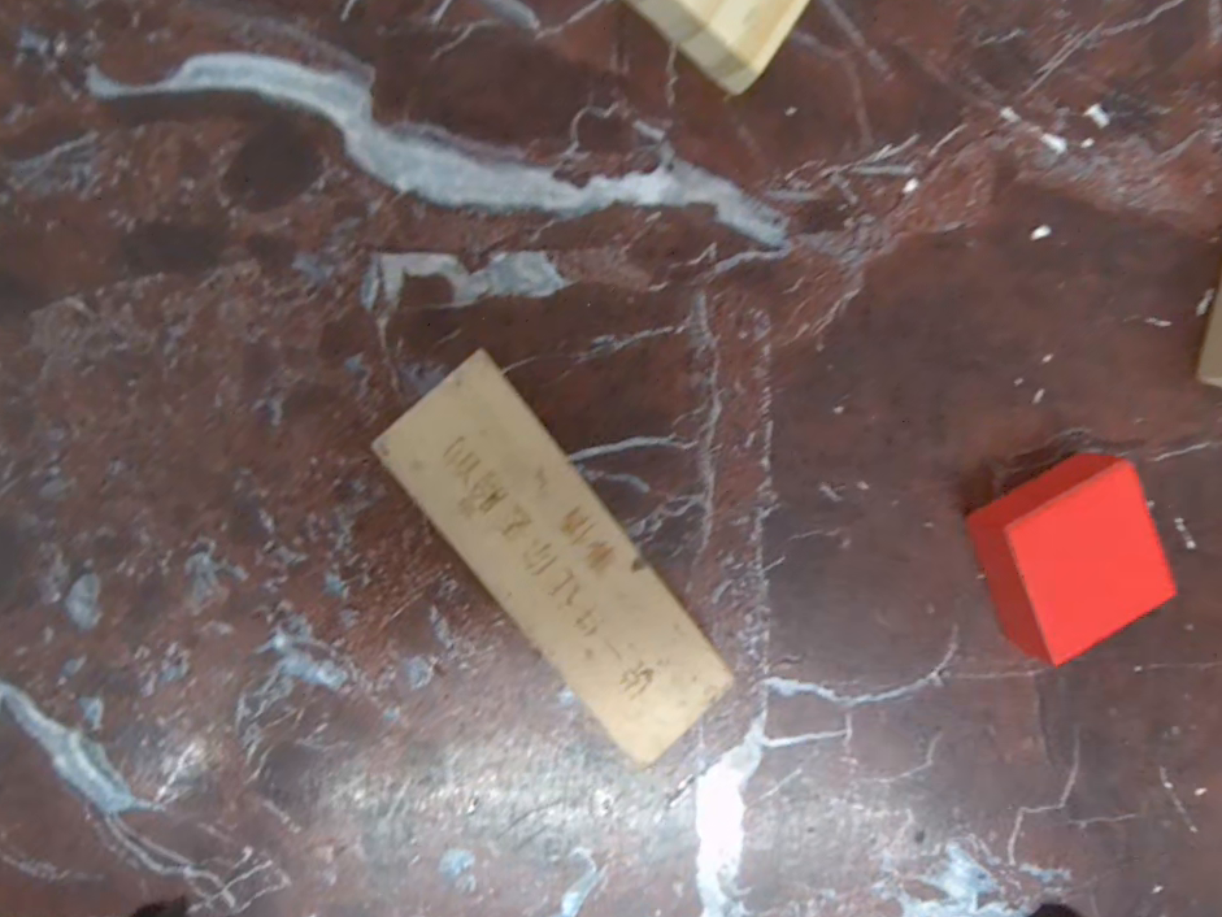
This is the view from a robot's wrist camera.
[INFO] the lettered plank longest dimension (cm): 8
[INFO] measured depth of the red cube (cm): 18
